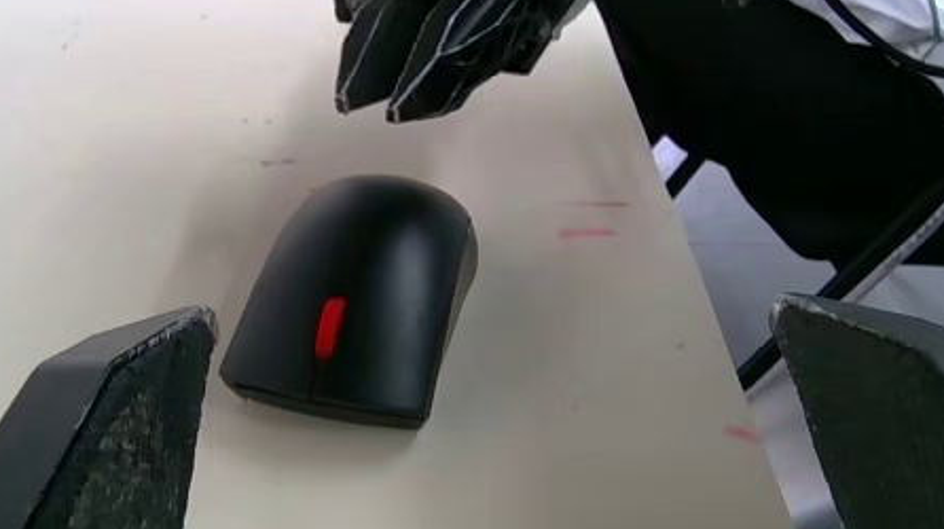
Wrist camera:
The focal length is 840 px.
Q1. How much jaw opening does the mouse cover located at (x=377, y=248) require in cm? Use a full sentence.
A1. To grasp the mouse cover located at (x=377, y=248), the gripper must open about 5.9 centimetres.

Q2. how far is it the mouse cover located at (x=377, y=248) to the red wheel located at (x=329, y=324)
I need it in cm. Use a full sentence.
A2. The estimated distance from the red wheel located at (x=329, y=324) to the mouse cover located at (x=377, y=248) is 3.0 centimetres.

